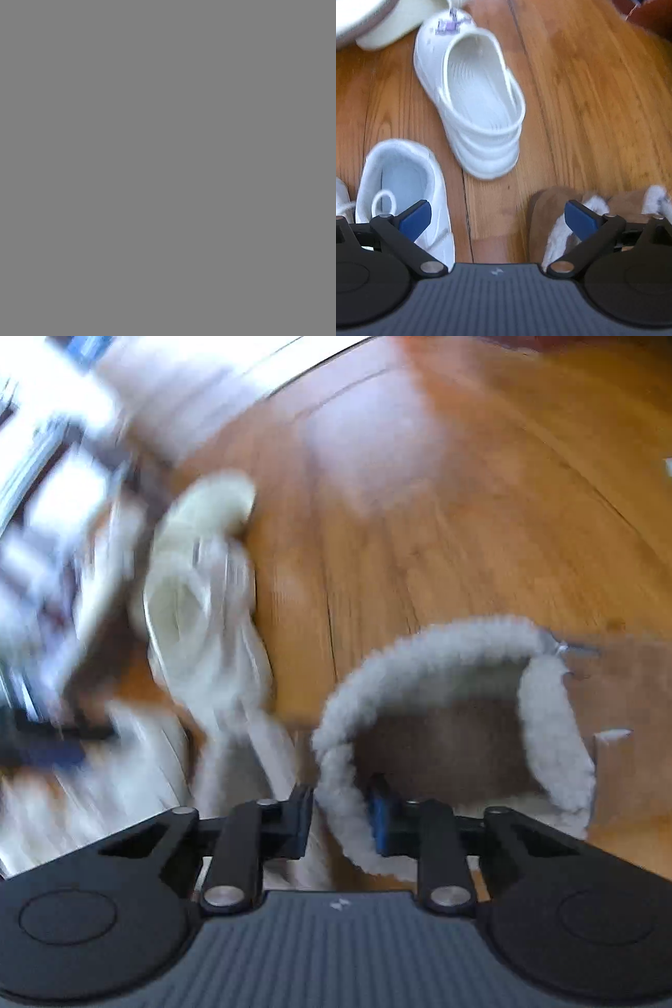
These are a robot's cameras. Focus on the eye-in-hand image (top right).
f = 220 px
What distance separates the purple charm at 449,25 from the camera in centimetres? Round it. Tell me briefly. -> Approximately 26cm.
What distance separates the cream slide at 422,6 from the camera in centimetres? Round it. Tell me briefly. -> Approximately 28cm.
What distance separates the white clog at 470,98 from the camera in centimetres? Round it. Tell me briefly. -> Approximately 26cm.
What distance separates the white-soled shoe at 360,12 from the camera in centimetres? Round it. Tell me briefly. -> Approximately 16cm.
